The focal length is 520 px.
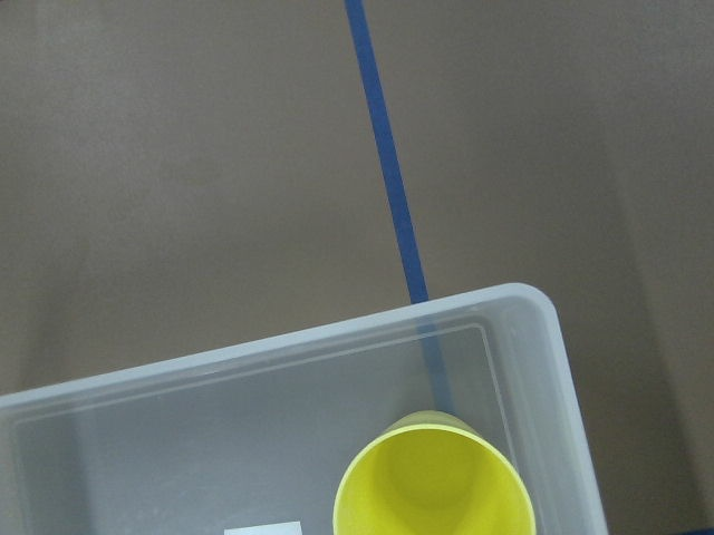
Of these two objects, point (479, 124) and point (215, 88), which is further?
point (215, 88)

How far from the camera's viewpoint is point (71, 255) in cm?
31.9

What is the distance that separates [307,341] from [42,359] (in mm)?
212

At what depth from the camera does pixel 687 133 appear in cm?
27.8

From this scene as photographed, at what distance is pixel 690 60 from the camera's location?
28.0 centimetres

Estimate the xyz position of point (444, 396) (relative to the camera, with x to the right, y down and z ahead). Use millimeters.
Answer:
(47, 69, 283)

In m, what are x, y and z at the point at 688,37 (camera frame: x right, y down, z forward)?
(0.181, -0.128, 0.281)

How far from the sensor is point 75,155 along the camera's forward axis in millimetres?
324

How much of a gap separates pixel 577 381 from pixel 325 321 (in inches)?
5.51

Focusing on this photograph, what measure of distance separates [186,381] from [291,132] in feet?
0.521

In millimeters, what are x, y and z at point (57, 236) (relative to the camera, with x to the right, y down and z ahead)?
(-186, -21, 322)

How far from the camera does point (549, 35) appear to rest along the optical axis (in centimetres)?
29.2

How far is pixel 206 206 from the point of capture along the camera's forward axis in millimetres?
311

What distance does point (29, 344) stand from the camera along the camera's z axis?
12.53 inches

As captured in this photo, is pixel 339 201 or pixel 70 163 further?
pixel 70 163

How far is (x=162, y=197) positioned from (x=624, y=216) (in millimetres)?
265

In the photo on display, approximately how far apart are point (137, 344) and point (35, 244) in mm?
94

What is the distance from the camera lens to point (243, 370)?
29.8 centimetres

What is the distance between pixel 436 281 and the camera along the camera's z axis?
29.0 cm

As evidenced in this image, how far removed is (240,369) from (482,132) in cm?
19.3

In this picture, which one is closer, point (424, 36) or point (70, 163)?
point (424, 36)
